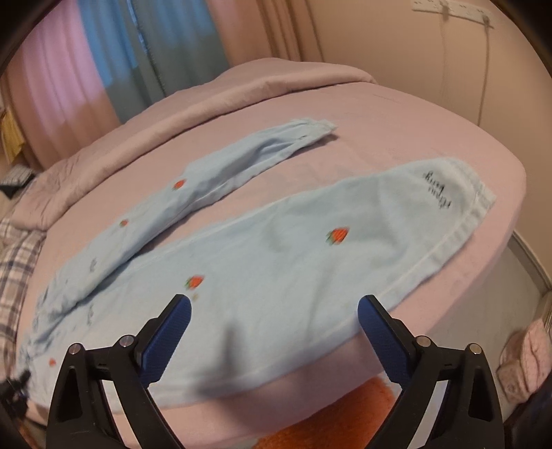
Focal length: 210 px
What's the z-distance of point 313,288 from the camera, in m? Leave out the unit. 0.175
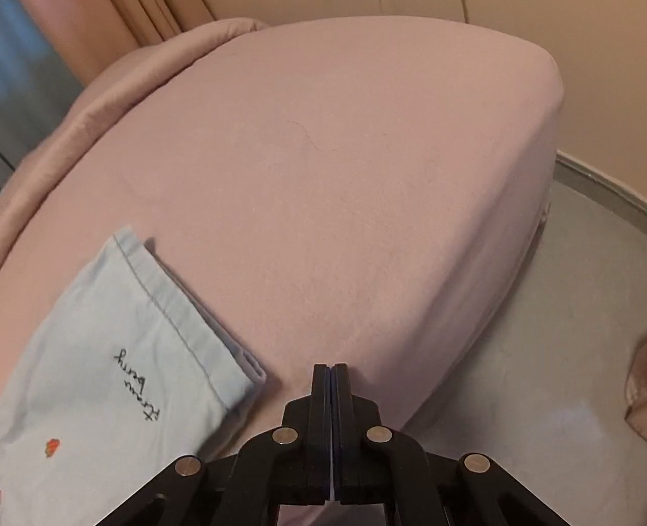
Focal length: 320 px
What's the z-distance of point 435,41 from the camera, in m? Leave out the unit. 0.277
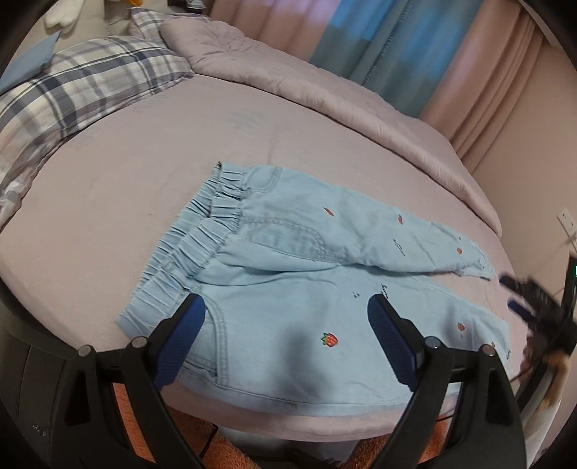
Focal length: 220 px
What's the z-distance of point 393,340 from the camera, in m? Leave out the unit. 0.078
